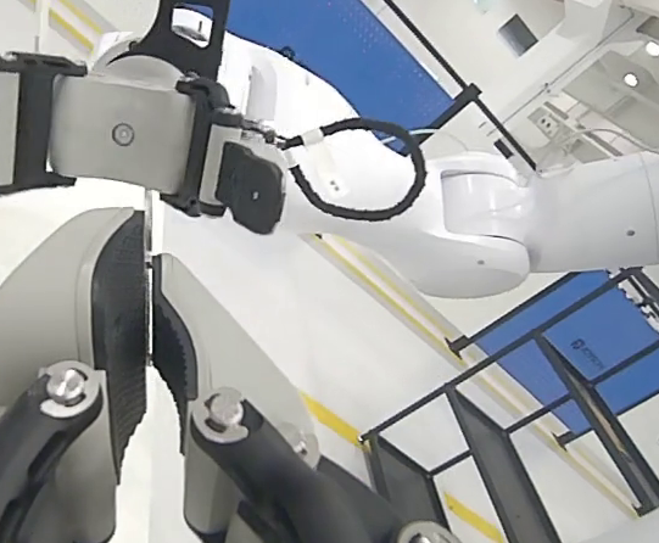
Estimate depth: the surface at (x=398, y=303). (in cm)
It's roughly 441.7 cm from the lens.
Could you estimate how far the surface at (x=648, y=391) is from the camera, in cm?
Around 400.0 cm.
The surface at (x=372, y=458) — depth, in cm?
About 236.0 cm from the camera.
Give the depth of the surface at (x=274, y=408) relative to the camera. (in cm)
I'd say 9.7 cm.
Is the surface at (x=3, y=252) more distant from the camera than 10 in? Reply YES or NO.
YES
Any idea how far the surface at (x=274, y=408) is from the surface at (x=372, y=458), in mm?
2373 mm or so.
